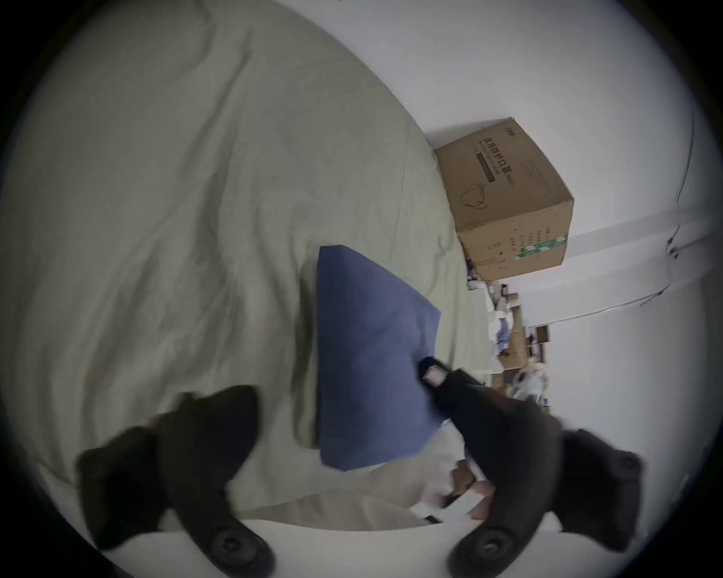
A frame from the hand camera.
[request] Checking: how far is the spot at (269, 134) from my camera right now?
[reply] 17.0 centimeters.
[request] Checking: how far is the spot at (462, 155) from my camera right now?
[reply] 85.0 centimeters.
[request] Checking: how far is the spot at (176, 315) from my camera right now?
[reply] 9.4 centimeters.
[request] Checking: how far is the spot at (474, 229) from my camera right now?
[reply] 71.8 centimeters.
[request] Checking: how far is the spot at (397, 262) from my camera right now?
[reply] 31.1 centimeters.
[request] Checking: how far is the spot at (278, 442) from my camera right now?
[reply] 12.2 centimeters.
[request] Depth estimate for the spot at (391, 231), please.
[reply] 31.8 centimeters.
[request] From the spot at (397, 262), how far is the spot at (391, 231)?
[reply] 4.9 centimeters.
